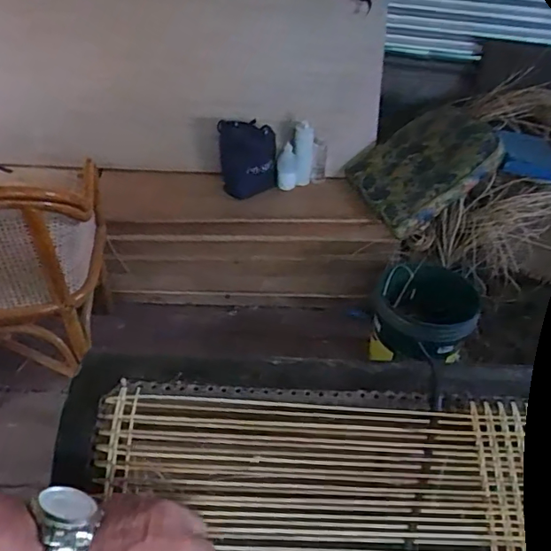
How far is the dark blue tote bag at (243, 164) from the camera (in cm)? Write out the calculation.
Edge pixels: (246, 121), (246, 199)
Actual size ≈ 27.0 cm
Size in pixels = 199 - 121 = 78 px
Focal length ≈ 530 px
Distance from the camera = focal length · actual size / size in pixels = 530 · 27.0 / 78 = 183.5 cm
